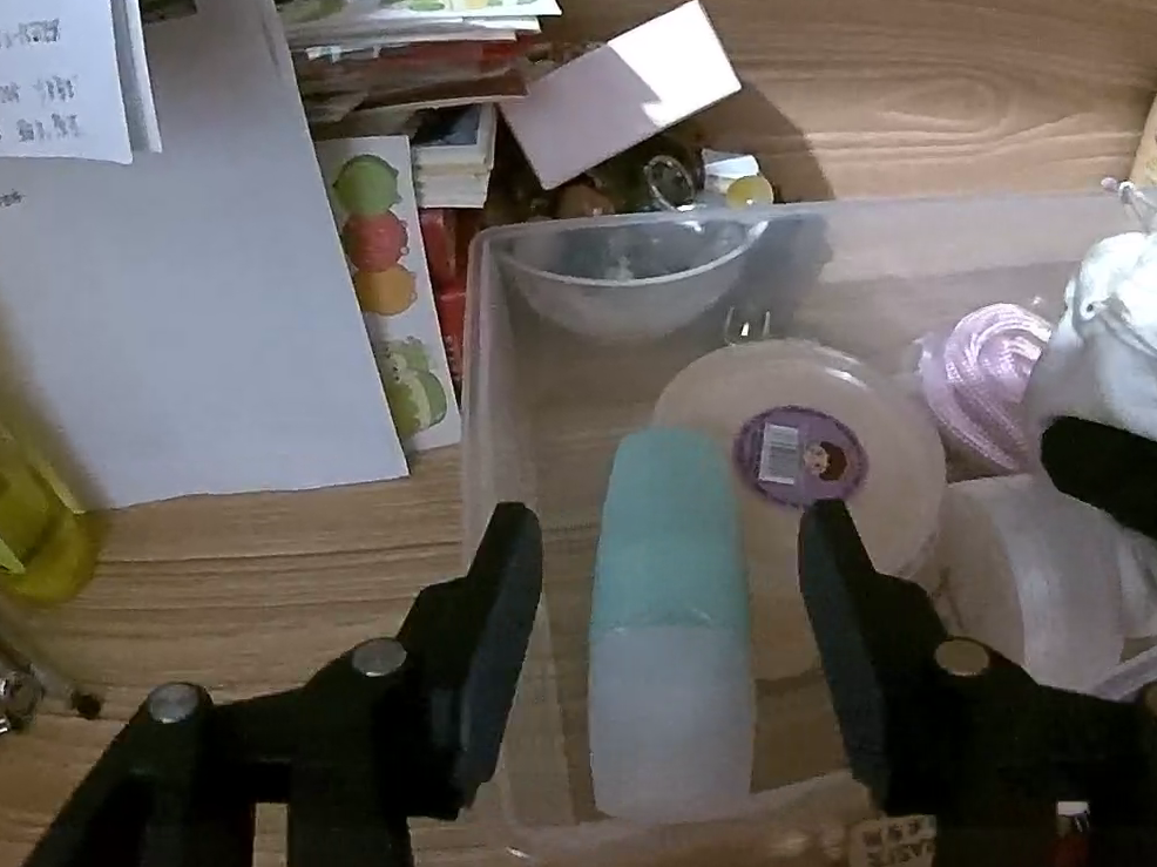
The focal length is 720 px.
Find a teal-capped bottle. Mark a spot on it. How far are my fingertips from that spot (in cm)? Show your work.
Where the fingertips would meet: at (672, 527), depth ~ 13.1 cm
Teal-capped bottle: at (669, 613), depth ~ 10.1 cm
Forward = object depth - fingertip depth = 10.1 - 13.1 = -3.0 cm
Right of the fingertips ~ 0.0 cm
Down from the fingertips ~ 0.5 cm
Total distance = sqrt(forward**2 + right**2 + down**2) = sqrt((-3.0)**2 + 0.0**2 + 0.5**2) = 3.0 cm
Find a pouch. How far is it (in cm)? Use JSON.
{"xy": [1144, 331], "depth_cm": 12.8}
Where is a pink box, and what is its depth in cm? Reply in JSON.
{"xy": [628, 90], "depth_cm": 21.4}
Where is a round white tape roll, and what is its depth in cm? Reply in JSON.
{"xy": [798, 448], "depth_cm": 15.1}
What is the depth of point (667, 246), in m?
0.212
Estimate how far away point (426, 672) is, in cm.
7.6
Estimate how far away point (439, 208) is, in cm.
18.8
